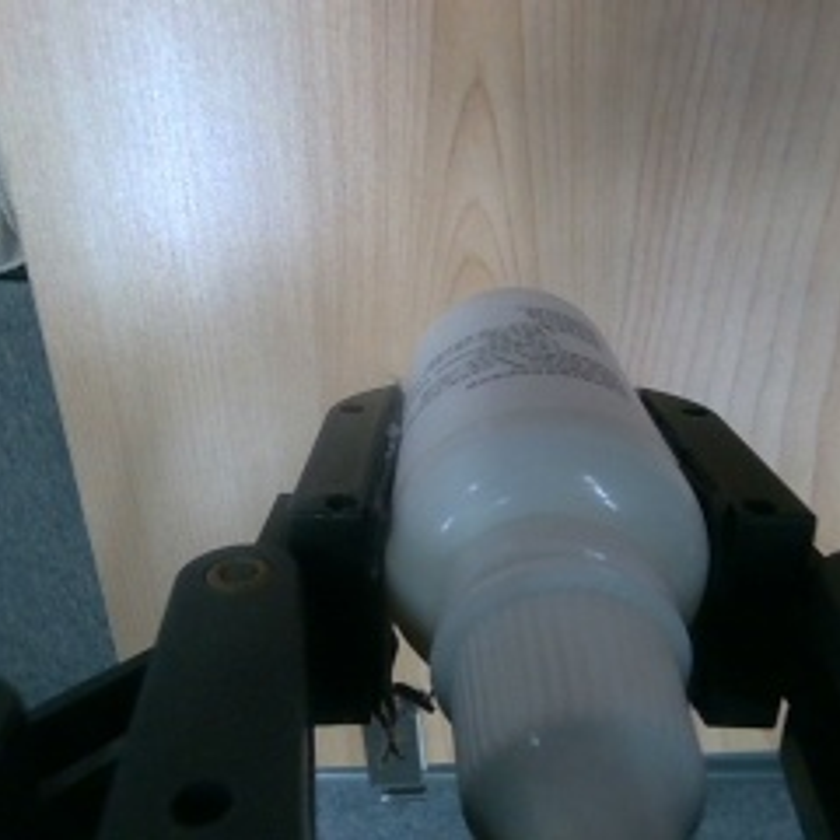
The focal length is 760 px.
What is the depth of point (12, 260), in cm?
29.7
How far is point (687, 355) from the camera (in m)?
0.232
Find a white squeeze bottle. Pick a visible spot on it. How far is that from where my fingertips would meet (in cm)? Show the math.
Where the fingertips would meet: pixel (500, 463), depth ~ 11.2 cm
White squeeze bottle: pixel (547, 561), depth ~ 6.6 cm
Forward = object depth - fingertip depth = 6.6 - 11.2 = -4.6 cm
Right of the fingertips ~ 0.1 cm
Down from the fingertips ~ 0.6 cm
Total distance = sqrt(forward**2 + right**2 + down**2) = sqrt((-4.6)**2 + 0.1**2 + 0.6**2) = 4.6 cm
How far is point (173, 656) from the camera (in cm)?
6.1
